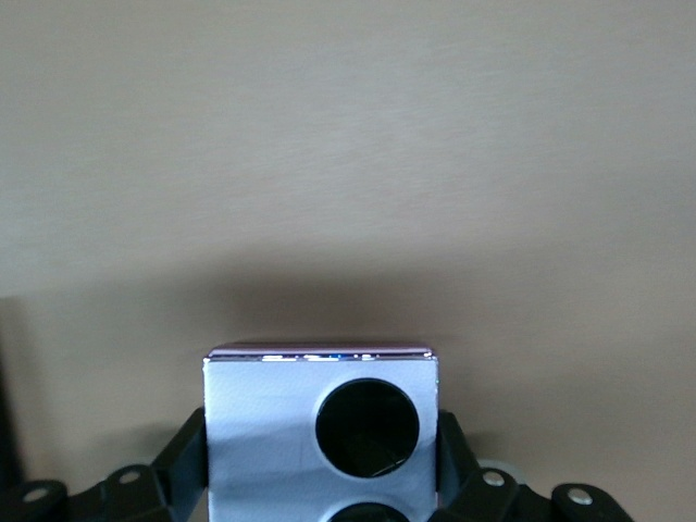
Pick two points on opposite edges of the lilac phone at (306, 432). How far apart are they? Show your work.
Actual span ≈ 7.1 cm
Opposite edges: (207, 432), (435, 432)
Span in the image = 435 − 207 = 228 px
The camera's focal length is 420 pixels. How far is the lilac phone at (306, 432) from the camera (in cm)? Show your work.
Distance = focal length × actual span ÷ span in the image = 420 × 7.1 ÷ 228 = 13.1 cm
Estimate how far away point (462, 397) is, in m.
0.15
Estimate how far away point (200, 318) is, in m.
0.14
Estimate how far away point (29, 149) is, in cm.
13.9
